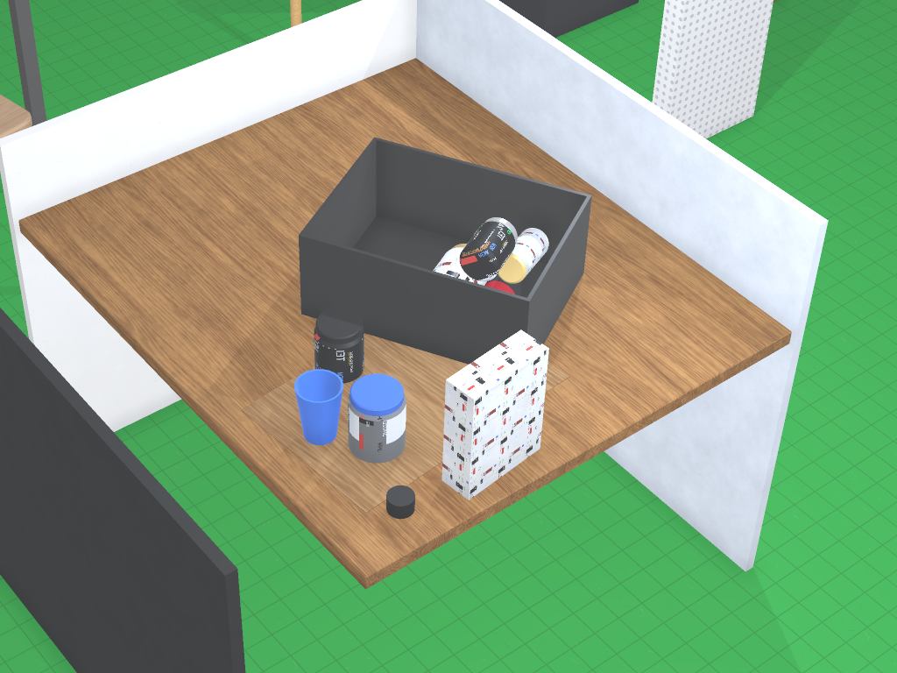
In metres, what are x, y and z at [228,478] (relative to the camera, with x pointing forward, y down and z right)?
(3.536, 0.284, -0.439)

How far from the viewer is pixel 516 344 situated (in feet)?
8.635

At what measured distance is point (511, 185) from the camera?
3.025m

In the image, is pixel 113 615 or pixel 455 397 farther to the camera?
pixel 113 615

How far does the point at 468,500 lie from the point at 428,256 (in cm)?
58.0

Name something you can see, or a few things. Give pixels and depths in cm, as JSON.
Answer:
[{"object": "jar", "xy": [489, 249], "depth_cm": 283.5}]

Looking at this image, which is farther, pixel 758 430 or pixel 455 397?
pixel 758 430

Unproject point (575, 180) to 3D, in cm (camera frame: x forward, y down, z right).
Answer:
(329.5, -29.0, 23.5)

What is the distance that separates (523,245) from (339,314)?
342 mm

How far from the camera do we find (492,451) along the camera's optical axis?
2.662 meters

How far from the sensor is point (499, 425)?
2.637m

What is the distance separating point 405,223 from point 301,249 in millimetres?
330

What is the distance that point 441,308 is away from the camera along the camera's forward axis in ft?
9.361

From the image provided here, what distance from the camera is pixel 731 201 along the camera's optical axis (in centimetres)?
298.2

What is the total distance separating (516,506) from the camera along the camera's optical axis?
3.502m

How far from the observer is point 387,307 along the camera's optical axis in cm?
290.0

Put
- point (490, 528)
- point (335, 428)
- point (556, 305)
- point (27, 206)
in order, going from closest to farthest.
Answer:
point (335, 428)
point (556, 305)
point (27, 206)
point (490, 528)

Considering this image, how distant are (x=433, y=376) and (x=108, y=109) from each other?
2.592ft
